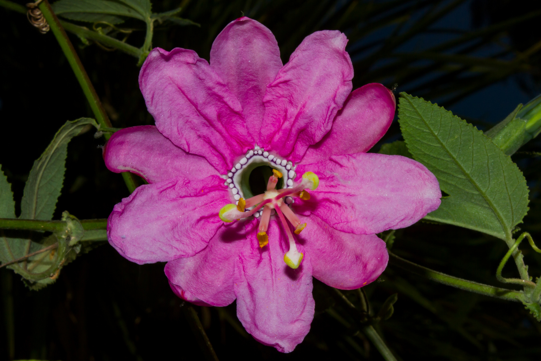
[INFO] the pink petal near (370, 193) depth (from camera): 18.1 cm
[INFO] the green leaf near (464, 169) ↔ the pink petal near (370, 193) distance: 2.8 cm
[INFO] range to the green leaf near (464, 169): 18.3 cm
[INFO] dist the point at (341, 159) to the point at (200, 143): 4.1 cm
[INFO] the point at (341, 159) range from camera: 18.4 cm
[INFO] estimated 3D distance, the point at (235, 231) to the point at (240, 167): 2.1 cm
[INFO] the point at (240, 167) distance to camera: 20.0 cm
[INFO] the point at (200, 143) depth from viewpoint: 18.9 cm
